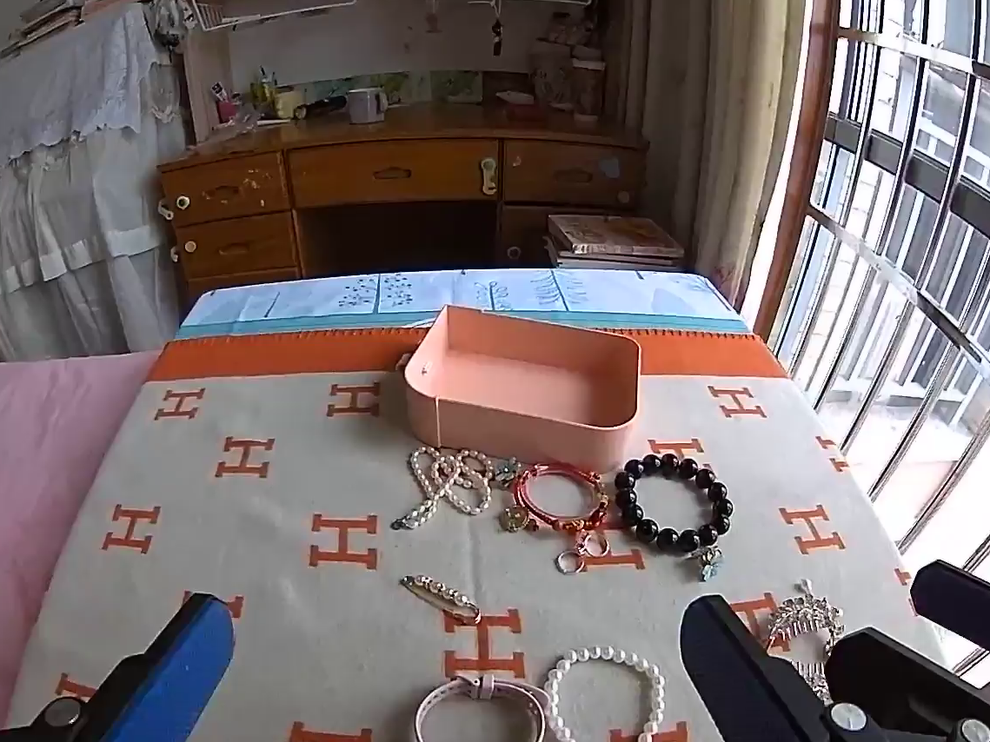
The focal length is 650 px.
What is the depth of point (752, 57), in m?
0.573
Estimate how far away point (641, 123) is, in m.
0.833
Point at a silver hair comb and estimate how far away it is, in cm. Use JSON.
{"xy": [807, 623], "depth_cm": 33.0}
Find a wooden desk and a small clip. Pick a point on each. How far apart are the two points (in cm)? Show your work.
Wooden desk: pixel (403, 179), depth: about 84.6 cm
Small clip: pixel (439, 599), depth: about 34.6 cm
Difference in the image plane: about 46.1 cm
Depth difference = 84.6 - 34.6 = 50.0 cm
Total distance = sqrt(difference in the image plane^2 + depth difference^2) = sqrt(46.1^2 + 50.0^2) = 68.0 cm
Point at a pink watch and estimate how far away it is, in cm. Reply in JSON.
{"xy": [479, 726], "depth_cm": 29.1}
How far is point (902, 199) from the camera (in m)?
0.613
